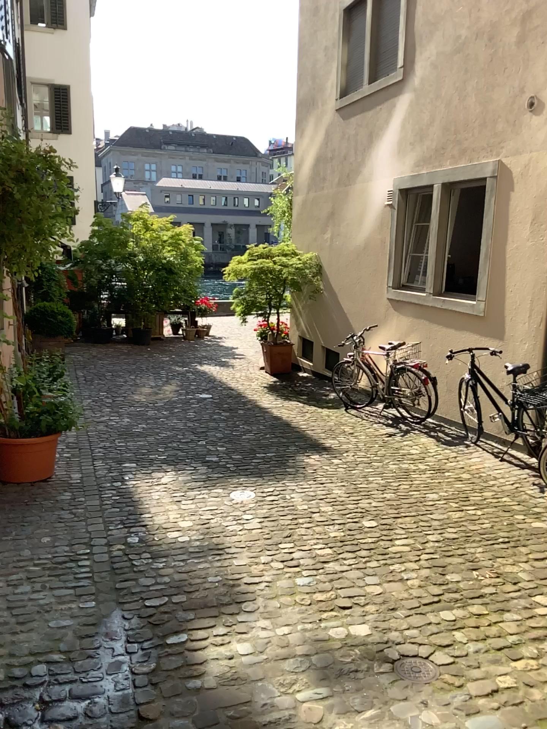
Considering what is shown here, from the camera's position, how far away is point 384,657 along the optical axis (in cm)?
261

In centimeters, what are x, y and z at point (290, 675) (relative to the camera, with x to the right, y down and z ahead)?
(7, 128, 249)

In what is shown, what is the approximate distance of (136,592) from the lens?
122 inches

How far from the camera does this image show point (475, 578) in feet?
10.8

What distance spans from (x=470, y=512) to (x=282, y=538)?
140 centimetres

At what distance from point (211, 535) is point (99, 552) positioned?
26.6 inches

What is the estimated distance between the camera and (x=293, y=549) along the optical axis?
363cm

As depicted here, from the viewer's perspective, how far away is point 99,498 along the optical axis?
14.2 ft

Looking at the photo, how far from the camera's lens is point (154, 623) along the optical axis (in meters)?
2.82

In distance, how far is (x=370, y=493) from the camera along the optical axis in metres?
4.60

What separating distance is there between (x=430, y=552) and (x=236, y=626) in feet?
4.48

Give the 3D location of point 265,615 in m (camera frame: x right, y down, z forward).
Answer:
(-0.05, 1.21, 2.91)

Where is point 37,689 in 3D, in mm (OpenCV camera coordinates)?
(-921, 1267, 2352)

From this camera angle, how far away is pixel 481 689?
240cm

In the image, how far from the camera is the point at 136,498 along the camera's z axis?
14.3ft
